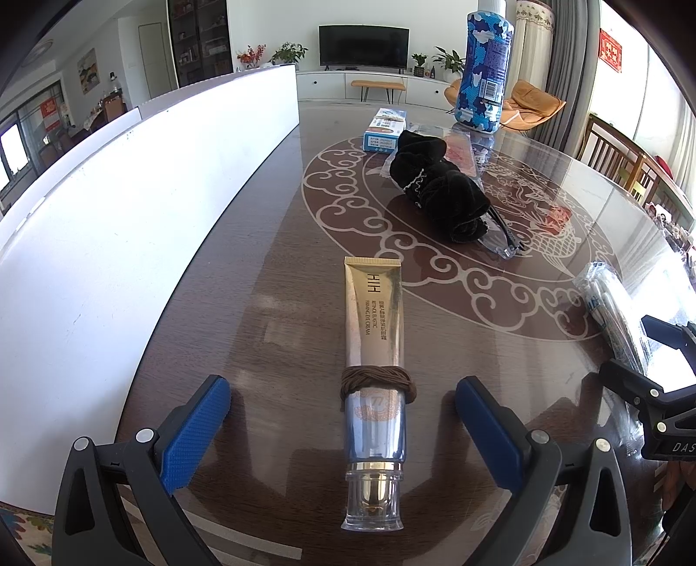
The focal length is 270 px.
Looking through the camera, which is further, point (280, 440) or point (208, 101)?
point (208, 101)

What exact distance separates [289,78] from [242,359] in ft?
1.153

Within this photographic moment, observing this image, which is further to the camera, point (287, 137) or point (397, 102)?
point (397, 102)

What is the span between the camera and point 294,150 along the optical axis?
276 mm

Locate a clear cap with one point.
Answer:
(374, 500)

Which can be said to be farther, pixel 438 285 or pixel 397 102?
pixel 397 102

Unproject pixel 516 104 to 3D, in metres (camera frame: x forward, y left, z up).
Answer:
(1.361, -1.403, 1.565)

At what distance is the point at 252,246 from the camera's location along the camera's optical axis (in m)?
0.175

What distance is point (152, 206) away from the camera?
118 millimetres

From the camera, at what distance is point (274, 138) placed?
272 millimetres

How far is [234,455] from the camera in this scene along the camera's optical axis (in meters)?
0.097

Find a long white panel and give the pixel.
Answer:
[109, 209]

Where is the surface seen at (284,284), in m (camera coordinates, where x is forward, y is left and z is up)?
(0.154, 0.033, 0.008)

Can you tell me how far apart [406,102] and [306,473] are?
277.7cm

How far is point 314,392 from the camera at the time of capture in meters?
0.117

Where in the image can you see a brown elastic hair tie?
(376, 382)

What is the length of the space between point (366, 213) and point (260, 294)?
10.1 centimetres

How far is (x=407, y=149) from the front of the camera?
0.593 ft

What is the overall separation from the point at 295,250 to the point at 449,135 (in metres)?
0.305

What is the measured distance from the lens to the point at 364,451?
78mm
